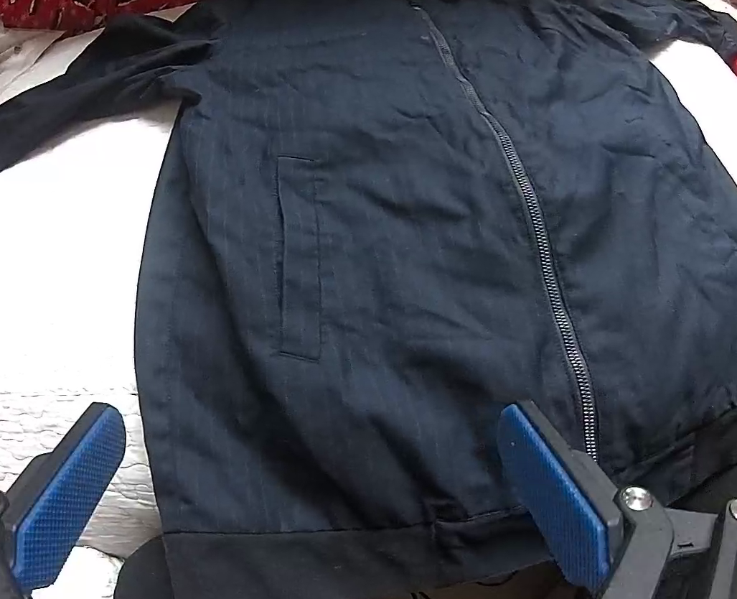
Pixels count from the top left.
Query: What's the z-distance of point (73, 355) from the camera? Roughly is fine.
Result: about 26 cm
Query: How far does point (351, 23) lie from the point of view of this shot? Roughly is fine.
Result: about 34 cm
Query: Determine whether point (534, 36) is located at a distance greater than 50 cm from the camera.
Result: no
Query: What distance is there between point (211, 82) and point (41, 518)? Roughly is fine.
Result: about 33 cm
